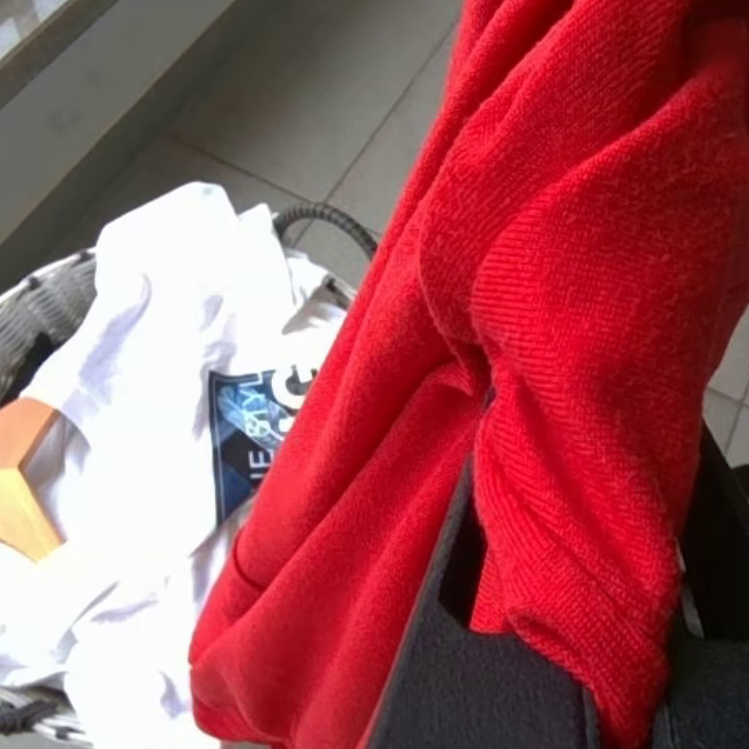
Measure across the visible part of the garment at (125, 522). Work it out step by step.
Real span ≈ 38.9 cm
Edge pixels: (74, 705), (220, 189)
Apparent span = √((220 − 74)² + (705 − 189)²) = 536 px
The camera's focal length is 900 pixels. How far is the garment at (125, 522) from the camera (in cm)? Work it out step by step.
Depth = focal length × real span / apparent span = 900 × 38.9 / 536 = 65.3 cm
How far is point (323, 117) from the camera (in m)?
1.233
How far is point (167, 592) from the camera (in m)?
0.581
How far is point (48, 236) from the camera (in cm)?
103.9
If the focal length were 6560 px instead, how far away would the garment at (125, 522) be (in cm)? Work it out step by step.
Depth = focal length × real span / apparent span = 6560 × 38.9 / 536 = 476.1 cm
